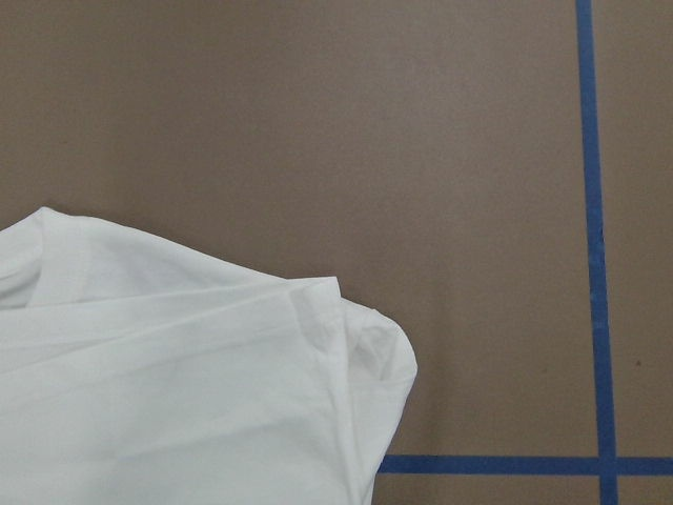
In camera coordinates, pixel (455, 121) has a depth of 300 millimetres.
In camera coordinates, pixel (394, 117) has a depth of 301 millimetres.
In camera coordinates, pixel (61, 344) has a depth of 280 millimetres.
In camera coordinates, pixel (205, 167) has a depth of 296 millimetres.
